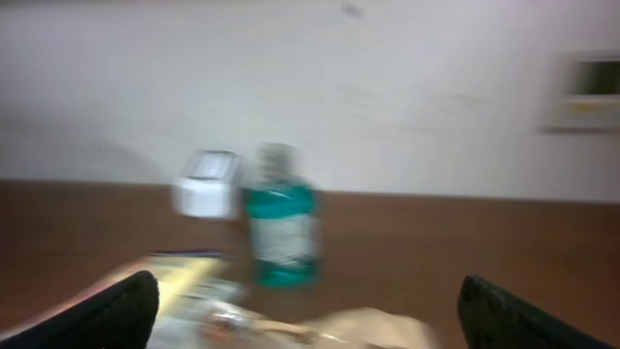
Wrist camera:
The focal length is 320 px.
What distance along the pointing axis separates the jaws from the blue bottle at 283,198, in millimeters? 233
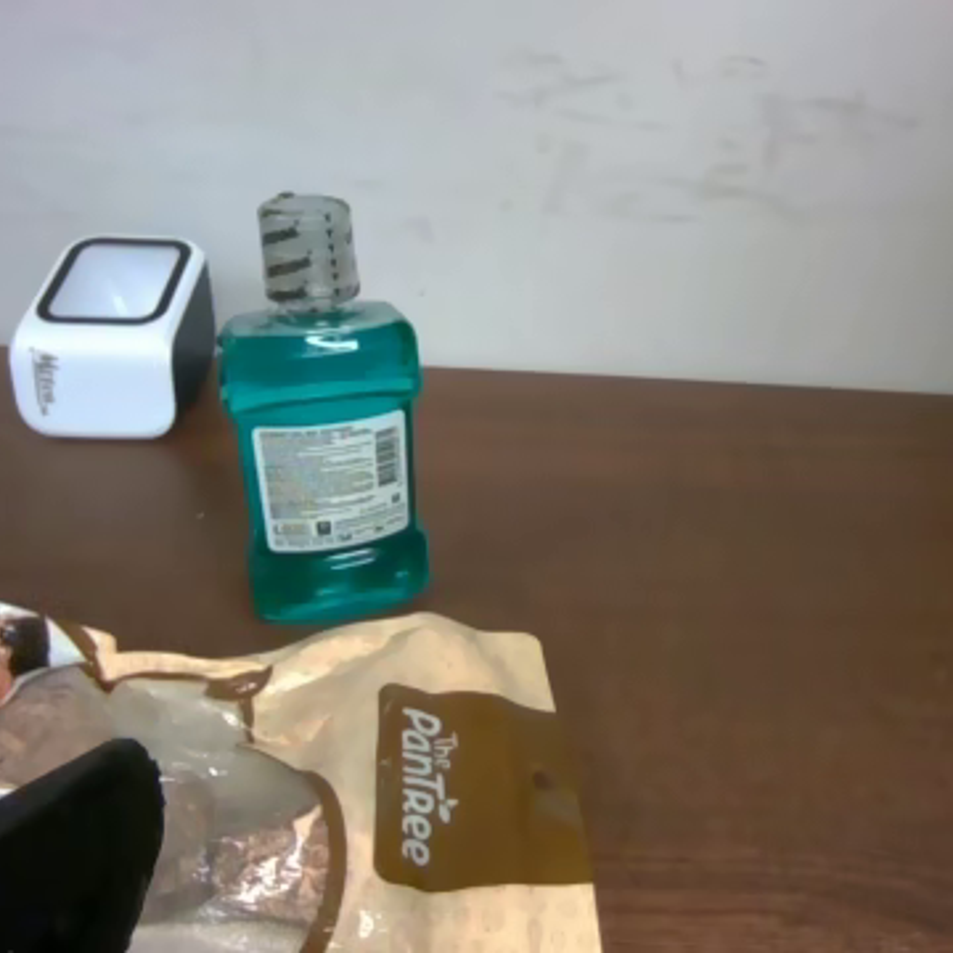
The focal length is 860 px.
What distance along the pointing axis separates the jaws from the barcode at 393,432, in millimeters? 249
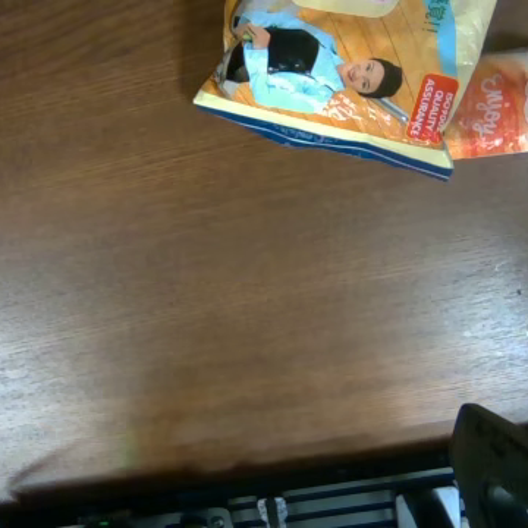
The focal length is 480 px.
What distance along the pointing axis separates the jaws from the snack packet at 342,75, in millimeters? 162
